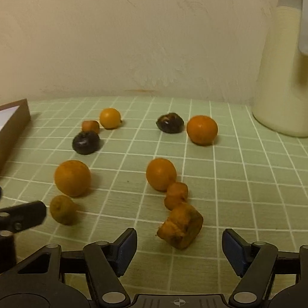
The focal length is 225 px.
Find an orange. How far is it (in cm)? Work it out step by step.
Position in the image: (161, 174)
Endpoints: (149, 185), (172, 162)
Size in pixels = √((172 − 149)² + (185 − 162)²) = 33 px
Physical size ≈ 3.2 cm
Depth = focal length × physical size ÷ size in pixels = 225 × 3.2 ÷ 33 = 21.8 cm
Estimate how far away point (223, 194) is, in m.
0.24
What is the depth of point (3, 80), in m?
0.43
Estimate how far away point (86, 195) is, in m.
0.23
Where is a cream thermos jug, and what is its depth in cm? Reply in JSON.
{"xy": [294, 71], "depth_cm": 27.8}
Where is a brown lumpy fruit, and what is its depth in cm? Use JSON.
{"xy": [181, 225], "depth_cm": 16.8}
